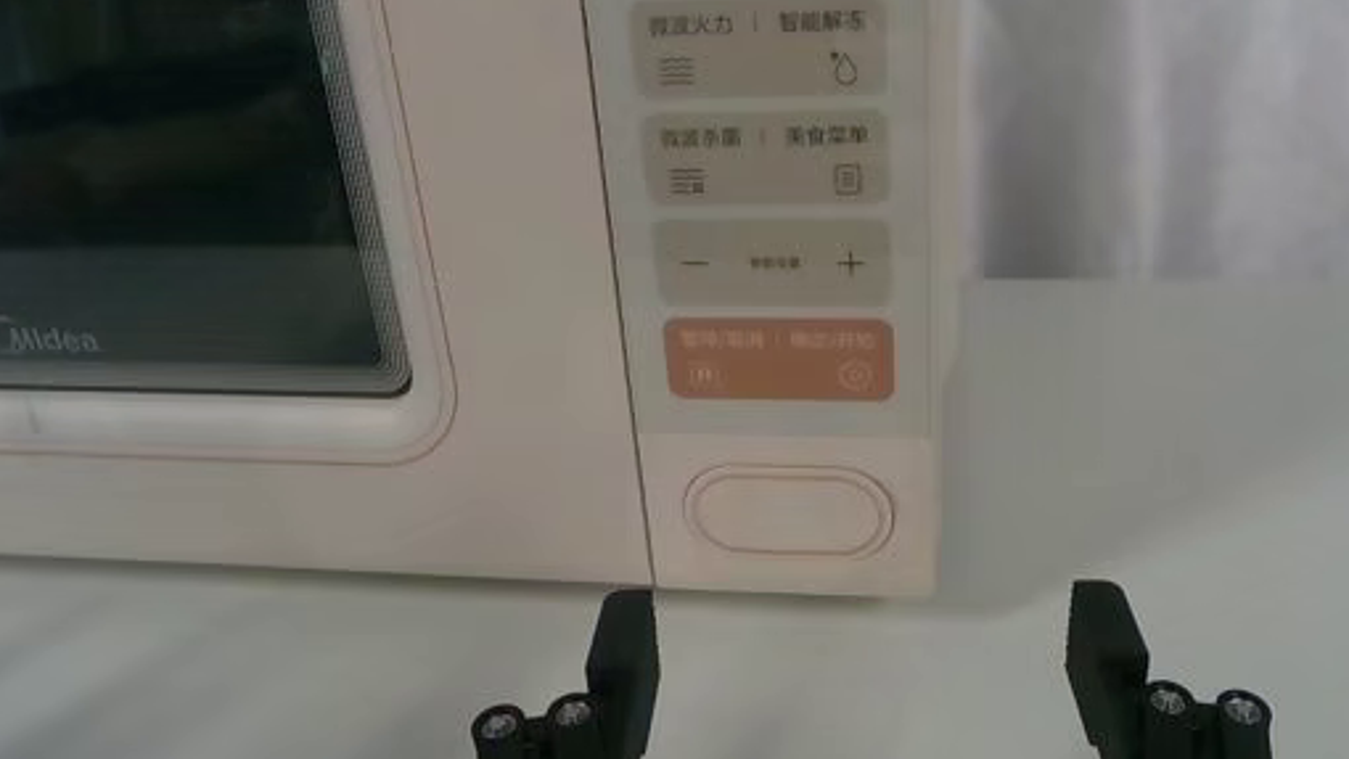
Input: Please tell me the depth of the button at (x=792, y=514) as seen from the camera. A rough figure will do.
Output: About 28 centimeters.
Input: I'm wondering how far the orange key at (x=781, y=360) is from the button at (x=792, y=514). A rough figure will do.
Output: About 5 centimeters.
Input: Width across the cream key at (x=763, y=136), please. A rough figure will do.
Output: About 2 centimeters.
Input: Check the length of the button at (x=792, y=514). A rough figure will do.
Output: About 6 centimeters.
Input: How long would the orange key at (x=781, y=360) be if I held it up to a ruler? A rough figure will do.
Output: About 6 centimeters.
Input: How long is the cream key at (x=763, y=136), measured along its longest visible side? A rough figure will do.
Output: About 6 centimeters.
